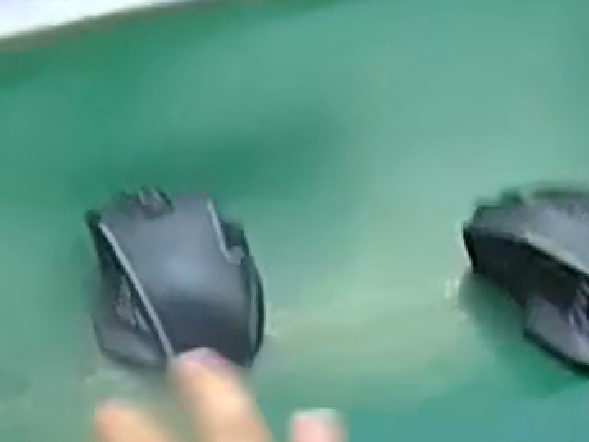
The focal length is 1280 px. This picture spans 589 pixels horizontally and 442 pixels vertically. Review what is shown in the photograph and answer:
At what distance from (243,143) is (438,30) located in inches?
5.24

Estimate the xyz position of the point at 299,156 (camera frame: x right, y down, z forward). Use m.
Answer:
(0.002, -0.036, 0.738)

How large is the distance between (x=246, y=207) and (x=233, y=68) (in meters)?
0.096

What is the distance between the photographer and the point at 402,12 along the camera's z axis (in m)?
0.781

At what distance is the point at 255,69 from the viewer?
77.0cm

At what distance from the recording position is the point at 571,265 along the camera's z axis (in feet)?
1.779

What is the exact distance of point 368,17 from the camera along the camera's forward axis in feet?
2.573

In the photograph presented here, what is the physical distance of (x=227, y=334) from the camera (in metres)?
0.543

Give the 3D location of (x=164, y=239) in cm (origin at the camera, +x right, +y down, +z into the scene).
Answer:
(-5.7, 0.8, 56.4)

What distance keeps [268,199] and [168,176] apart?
0.197ft

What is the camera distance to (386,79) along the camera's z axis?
75.4 centimetres

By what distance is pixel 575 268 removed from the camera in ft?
1.776

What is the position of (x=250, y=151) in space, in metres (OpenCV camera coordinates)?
(-0.026, -0.040, 0.742)

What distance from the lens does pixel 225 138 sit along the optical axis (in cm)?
74.8

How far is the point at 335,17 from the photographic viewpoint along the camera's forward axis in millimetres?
789
